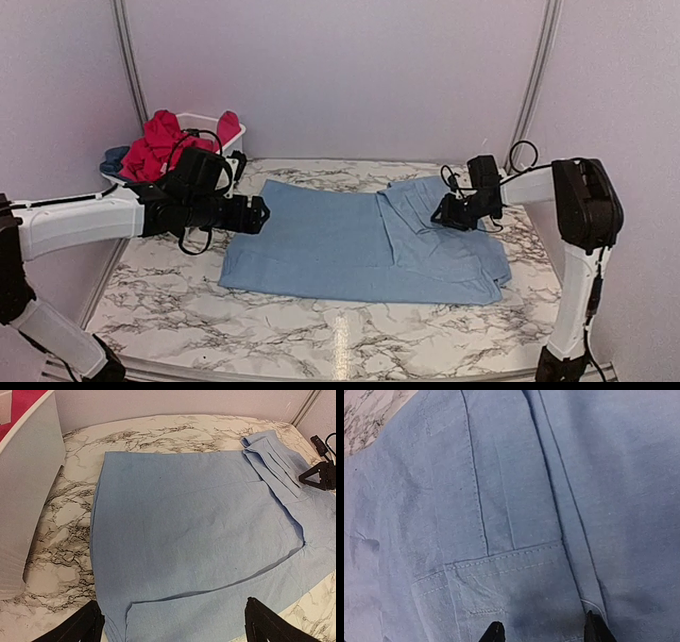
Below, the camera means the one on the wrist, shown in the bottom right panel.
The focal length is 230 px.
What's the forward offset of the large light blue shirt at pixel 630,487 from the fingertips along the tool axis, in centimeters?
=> 2.8
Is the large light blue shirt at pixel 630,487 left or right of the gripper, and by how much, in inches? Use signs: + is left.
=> -1.5
